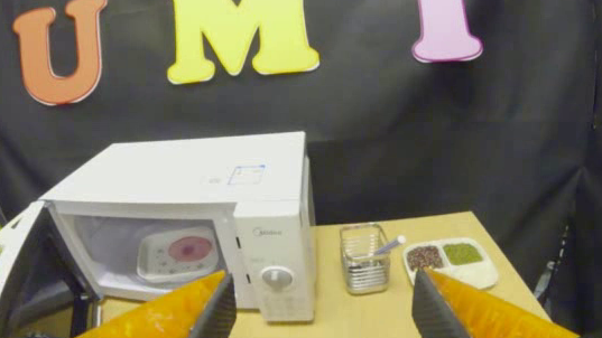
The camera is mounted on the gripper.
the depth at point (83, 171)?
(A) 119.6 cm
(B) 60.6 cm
B
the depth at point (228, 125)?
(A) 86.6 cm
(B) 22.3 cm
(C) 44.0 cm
A
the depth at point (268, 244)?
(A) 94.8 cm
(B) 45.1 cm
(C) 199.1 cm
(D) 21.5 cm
B
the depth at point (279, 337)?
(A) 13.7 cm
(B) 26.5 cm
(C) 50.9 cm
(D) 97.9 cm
C
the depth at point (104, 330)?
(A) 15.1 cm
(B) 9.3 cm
B
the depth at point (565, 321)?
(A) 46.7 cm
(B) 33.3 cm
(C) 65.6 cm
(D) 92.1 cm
D
